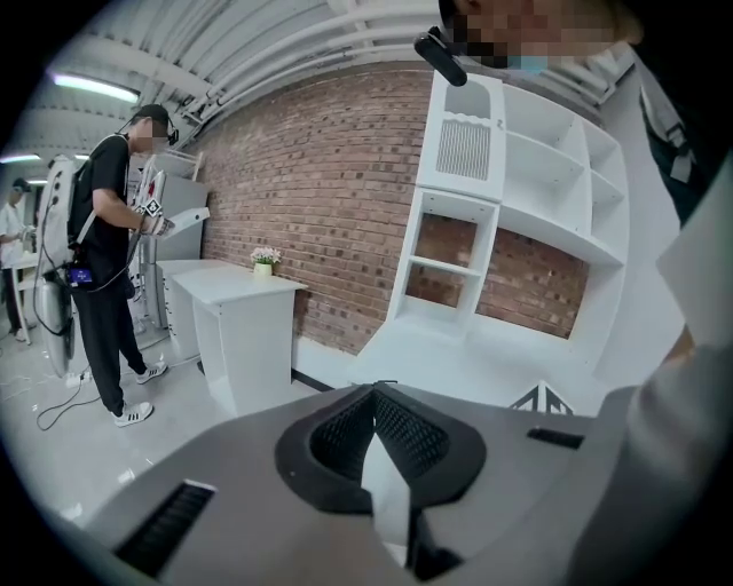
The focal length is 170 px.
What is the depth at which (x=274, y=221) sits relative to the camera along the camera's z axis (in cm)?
106.7

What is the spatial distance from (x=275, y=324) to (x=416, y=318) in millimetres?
716

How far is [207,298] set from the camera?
504mm

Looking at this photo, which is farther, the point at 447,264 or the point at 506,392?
the point at 447,264

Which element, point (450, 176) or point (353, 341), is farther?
point (353, 341)

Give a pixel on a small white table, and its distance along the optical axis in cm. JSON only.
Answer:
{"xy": [235, 303], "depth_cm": 59.7}

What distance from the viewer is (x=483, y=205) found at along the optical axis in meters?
0.469

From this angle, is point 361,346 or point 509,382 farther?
point 361,346

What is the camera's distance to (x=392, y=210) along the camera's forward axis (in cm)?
83.7

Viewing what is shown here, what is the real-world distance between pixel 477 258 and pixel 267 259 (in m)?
1.149

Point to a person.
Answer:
(108,252)

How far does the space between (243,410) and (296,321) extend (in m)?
0.634

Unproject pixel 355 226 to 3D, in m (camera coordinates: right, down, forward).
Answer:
(-0.067, -0.375, 0.907)

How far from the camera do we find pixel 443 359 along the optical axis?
0.423m

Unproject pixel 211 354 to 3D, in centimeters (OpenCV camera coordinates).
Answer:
(-84.2, 32.4, 71.2)

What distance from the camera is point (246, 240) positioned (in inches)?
46.36

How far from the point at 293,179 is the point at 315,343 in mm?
1119

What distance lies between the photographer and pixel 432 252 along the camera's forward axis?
0.807 m

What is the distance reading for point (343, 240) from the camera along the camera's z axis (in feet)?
3.086
